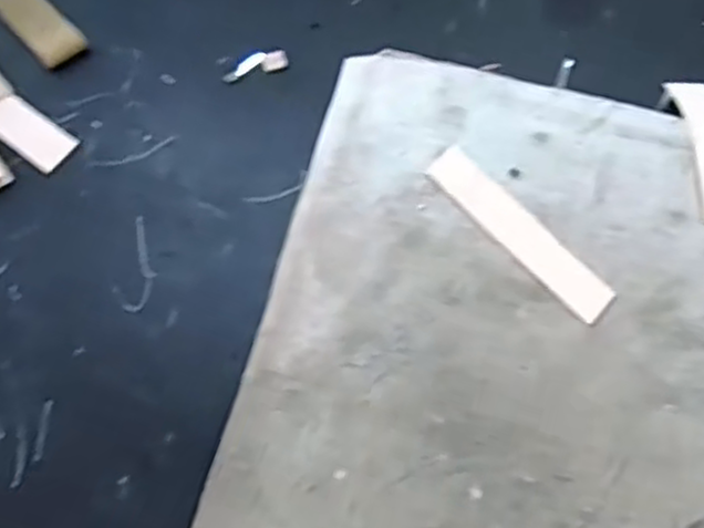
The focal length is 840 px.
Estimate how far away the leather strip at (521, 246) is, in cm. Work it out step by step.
Edges: (437, 157), (604, 312)
Physical size ≈ 9.1 cm
Apparent size = sqrt((604 - 437)^2 + (312 - 157)^2) = 228 px
Distance = focal length * physical size / apparent size = 840 * 9.1 / 228 = 33.5 cm
